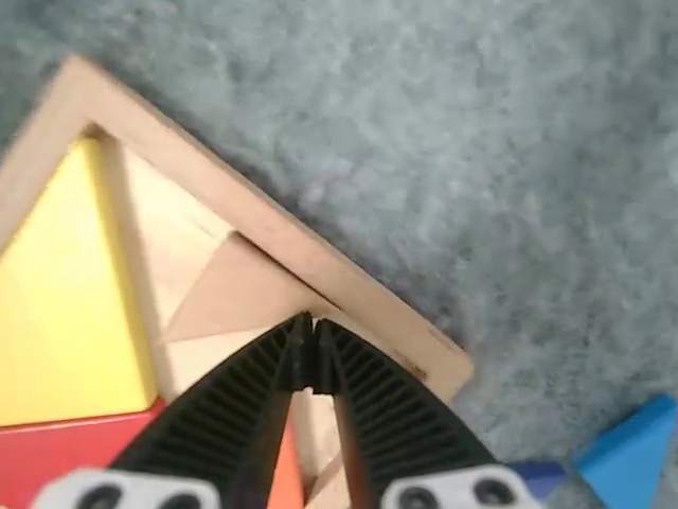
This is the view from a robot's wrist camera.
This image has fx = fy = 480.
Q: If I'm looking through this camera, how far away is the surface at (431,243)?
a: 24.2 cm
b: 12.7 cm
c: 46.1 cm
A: b
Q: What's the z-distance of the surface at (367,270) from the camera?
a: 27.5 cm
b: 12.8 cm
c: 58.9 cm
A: b
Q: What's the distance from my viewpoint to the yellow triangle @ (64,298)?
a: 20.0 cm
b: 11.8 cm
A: b
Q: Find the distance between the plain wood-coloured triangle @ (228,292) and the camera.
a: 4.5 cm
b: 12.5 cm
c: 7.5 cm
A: b
